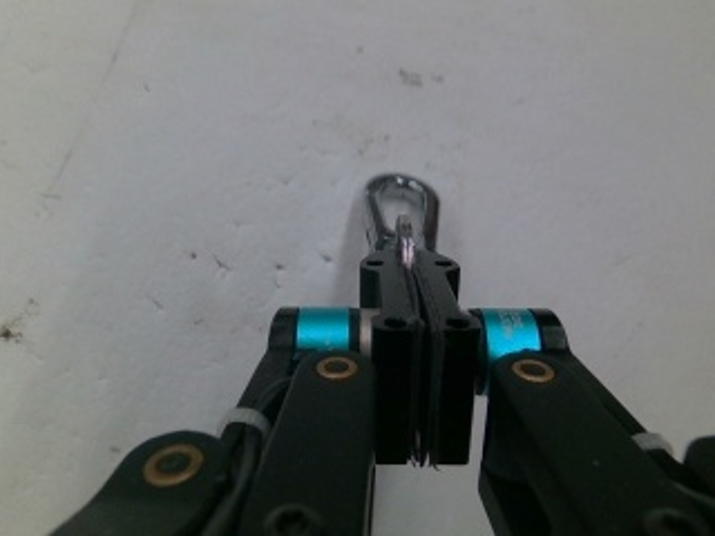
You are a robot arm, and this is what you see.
Operator: From where this photo was taken, how far away is the spot at pixel x=537, y=59?
Robot: About 0.180 m
Operator: From where this photo was taken, how far away is the spot at pixel x=539, y=231?
Robot: About 0.157 m
Operator: From where this photo was taken, how far away is the small silver carabiner clip at x=398, y=202?
Robot: About 0.156 m
